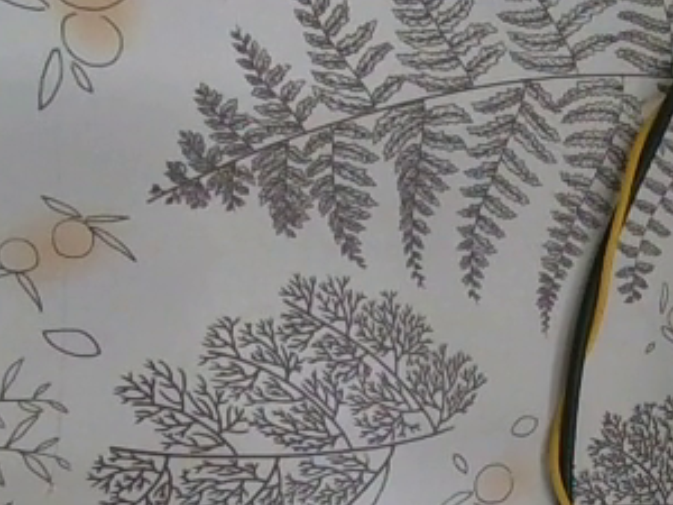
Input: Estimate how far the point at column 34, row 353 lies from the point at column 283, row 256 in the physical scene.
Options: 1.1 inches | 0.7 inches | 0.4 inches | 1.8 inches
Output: 1.8 inches
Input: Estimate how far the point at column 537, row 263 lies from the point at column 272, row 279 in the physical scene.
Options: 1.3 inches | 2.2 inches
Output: 2.2 inches
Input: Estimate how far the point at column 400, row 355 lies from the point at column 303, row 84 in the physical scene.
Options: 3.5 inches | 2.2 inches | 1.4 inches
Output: 2.2 inches
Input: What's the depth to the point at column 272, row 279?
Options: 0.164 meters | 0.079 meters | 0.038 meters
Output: 0.164 meters
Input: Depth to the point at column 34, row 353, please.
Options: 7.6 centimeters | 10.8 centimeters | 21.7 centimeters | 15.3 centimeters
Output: 15.3 centimeters
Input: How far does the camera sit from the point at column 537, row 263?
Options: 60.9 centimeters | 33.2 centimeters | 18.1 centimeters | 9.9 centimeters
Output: 18.1 centimeters
